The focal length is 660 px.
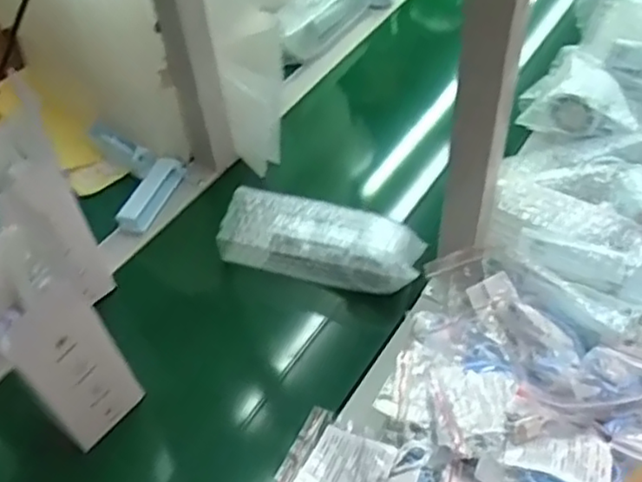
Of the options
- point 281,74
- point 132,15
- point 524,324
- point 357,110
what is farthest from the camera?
point 357,110

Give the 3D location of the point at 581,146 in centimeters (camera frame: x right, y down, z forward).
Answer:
(27.7, -10.0, 70.1)

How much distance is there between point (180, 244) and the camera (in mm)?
941

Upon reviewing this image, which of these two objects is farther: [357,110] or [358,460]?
[357,110]

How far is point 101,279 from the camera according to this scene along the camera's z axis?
0.68 metres

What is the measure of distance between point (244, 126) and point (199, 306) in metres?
0.32

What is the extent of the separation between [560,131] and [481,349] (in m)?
0.29

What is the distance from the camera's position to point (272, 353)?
41.45 inches

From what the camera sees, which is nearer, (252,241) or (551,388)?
(551,388)

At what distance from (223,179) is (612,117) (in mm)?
472

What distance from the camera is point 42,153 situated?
586 millimetres

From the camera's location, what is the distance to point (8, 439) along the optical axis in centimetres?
71.9

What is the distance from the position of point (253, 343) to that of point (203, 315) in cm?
9.4

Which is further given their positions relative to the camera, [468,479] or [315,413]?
[315,413]

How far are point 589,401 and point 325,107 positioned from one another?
0.69 m

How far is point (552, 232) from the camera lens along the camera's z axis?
61.3 centimetres

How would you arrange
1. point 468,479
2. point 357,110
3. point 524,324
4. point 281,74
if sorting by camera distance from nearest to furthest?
point 468,479 → point 524,324 → point 281,74 → point 357,110

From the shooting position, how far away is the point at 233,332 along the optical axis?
1028mm

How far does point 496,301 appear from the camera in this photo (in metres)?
0.62

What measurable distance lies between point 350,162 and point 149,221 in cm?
54.3

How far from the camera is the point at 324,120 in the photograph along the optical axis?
43.59 inches

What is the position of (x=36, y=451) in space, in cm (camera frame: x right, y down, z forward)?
(-31.4, 23.2, 72.8)

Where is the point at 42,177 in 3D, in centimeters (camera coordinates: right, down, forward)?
(-24.9, -5.7, 59.1)
